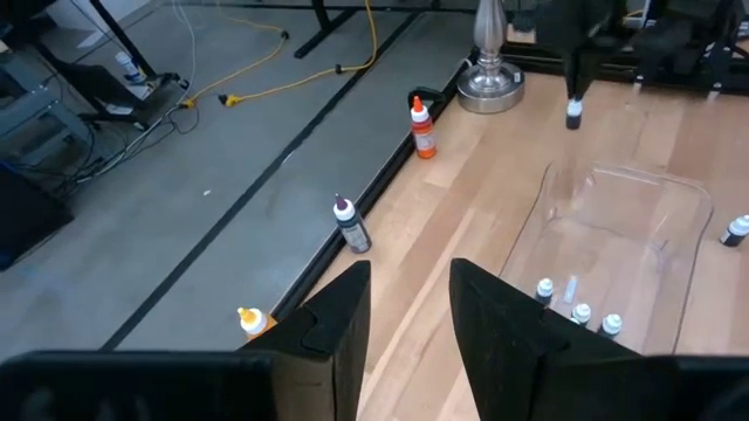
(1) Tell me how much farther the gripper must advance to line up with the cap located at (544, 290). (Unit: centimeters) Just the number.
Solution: 30.1
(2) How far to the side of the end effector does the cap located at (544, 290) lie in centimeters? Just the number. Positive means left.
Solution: -19.0
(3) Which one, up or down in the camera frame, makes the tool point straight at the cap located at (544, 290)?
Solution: down
